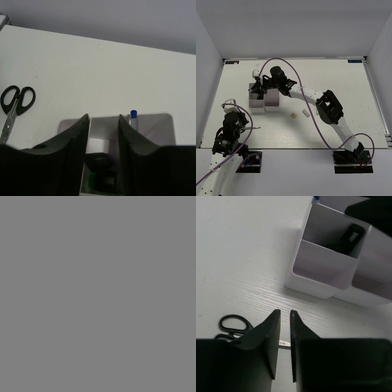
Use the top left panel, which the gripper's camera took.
Gripper aimed at the blue-capped pen near (x=133, y=115), within 0.9 in?
Answer: nope
What forward distance along the tool axis separates the fingertips from the blue-capped pen near (x=133, y=115)? Round it.
Answer: 1 in
